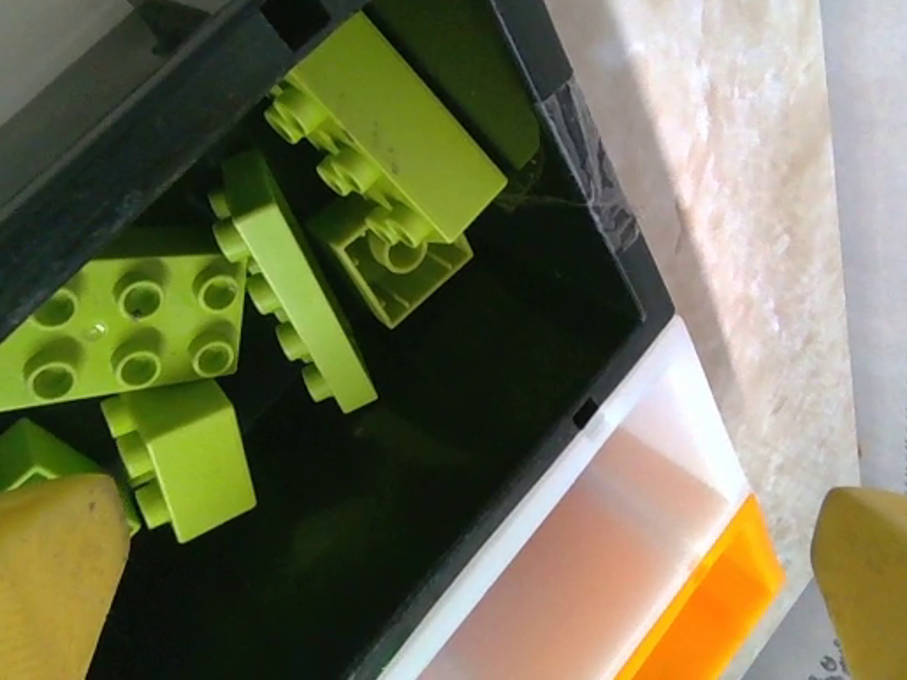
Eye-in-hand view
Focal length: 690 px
Which side of the photo is the lime green lego @ x=178, y=434 not on, right or left?
Answer:
right
If the lime brick @ x=354, y=99 and the lime green lego @ x=178, y=434 were swept rightward together in the camera's view, which of the lime brick @ x=354, y=99 or the lime green lego @ x=178, y=434 would be at the back, liable to be bumped from behind?
Answer:
the lime green lego
